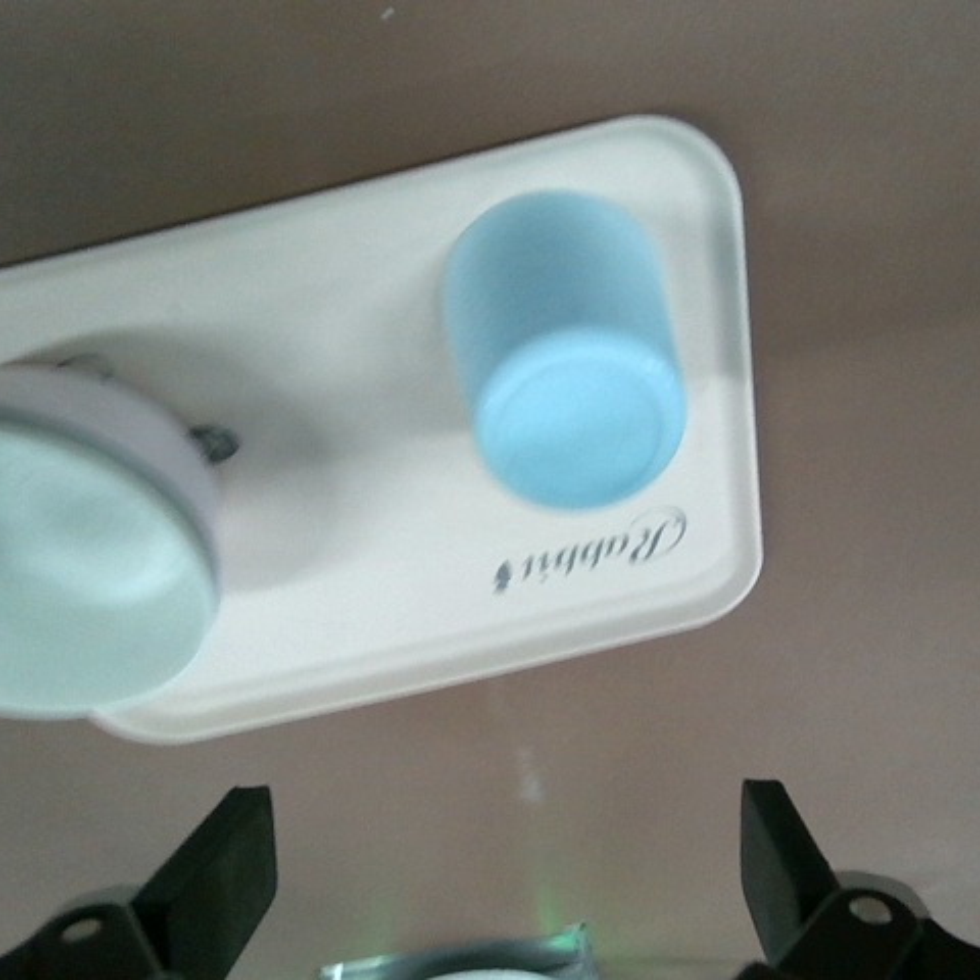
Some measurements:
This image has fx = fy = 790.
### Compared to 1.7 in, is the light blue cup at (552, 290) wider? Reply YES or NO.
YES

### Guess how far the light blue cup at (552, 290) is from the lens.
205 mm

